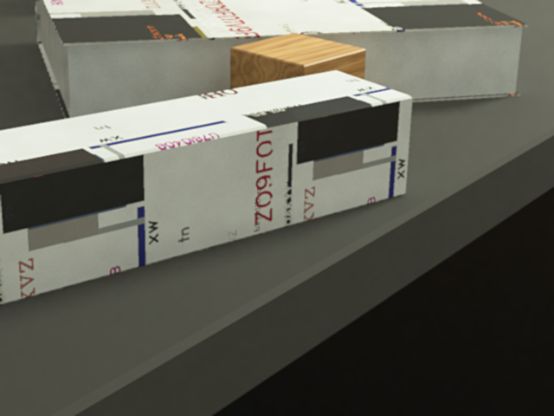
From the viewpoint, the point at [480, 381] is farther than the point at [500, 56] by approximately 709 millimetres.
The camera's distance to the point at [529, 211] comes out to 1138 millimetres.
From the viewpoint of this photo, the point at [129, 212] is 335 millimetres away.
